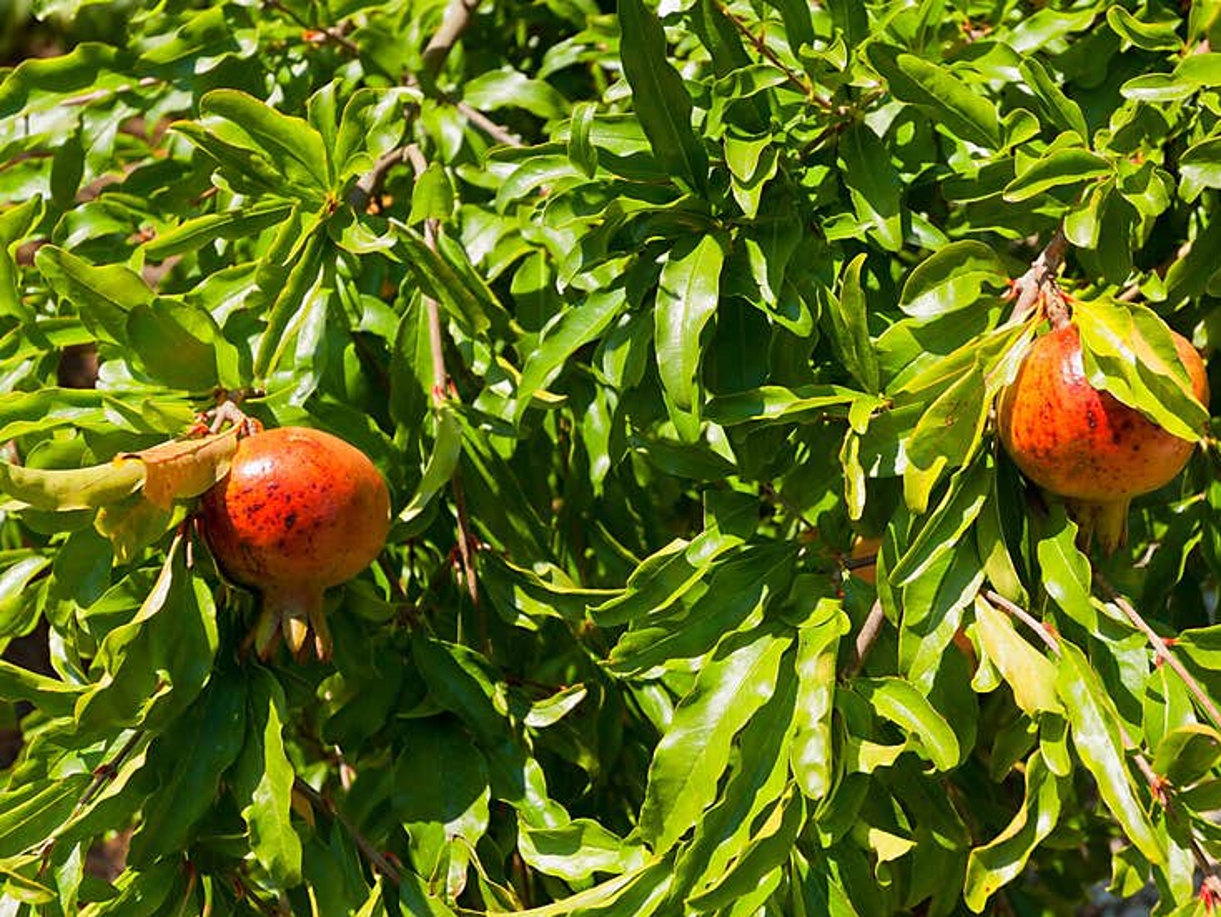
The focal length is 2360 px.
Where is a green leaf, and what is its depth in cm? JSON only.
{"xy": [1105, 749], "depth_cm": 88.8}
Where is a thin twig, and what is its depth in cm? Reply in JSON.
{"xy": [1183, 676], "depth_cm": 94.0}
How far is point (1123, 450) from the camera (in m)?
0.91
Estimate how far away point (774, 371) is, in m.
1.03
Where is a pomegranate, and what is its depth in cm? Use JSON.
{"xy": [295, 530], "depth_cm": 92.7}
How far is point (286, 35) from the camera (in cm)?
123.9
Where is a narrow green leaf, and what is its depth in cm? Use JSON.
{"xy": [706, 736], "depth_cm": 93.7}
